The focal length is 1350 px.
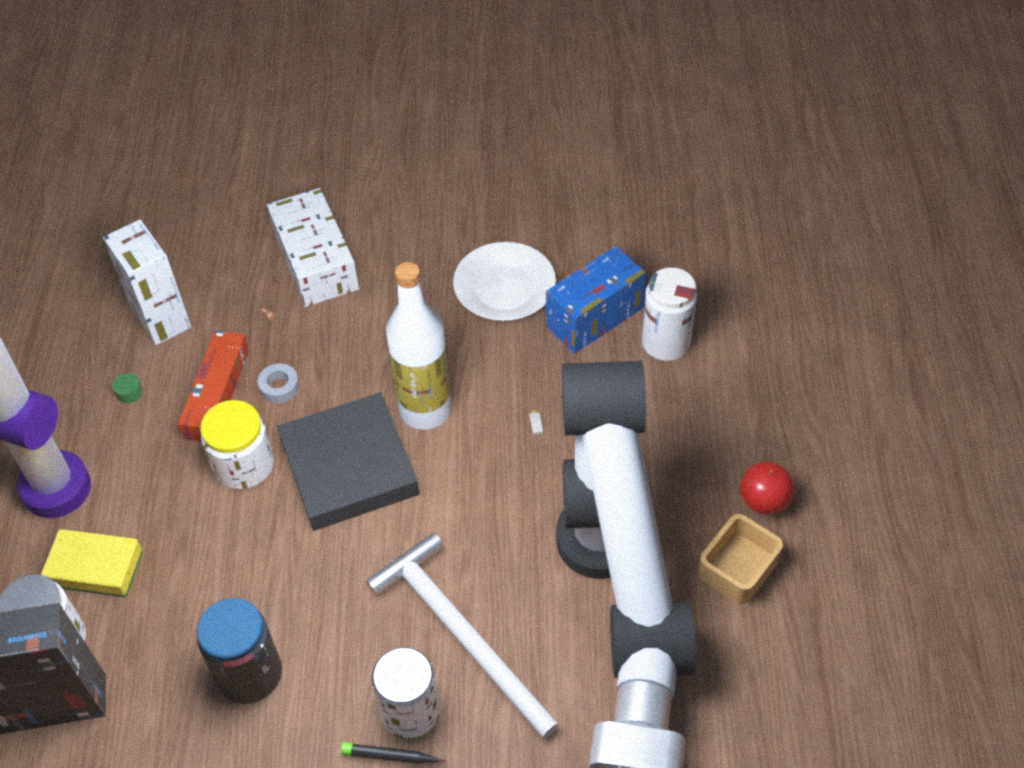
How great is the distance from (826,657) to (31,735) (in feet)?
3.27

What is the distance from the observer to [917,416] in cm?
192.0

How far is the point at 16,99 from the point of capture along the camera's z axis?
2354mm

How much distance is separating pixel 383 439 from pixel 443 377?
0.397 ft

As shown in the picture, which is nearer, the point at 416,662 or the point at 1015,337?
the point at 416,662

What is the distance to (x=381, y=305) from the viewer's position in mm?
2063

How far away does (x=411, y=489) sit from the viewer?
6.048 feet

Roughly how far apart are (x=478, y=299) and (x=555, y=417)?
9.60 inches

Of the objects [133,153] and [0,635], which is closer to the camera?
[0,635]

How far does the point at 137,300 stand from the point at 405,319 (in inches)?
17.68

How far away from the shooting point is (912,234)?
212.2 centimetres

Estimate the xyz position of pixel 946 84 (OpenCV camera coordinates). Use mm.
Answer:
(746, -514, 2320)

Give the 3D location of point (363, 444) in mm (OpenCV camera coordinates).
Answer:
(-206, 84, 1870)

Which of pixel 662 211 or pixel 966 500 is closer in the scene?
pixel 966 500

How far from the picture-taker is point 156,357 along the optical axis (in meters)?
2.01

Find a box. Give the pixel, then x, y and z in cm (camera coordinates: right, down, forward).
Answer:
[214, 380], at (-42.7, -0.5, 193.7)

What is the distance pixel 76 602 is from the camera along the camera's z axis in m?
1.78

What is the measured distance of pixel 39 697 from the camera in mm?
1612
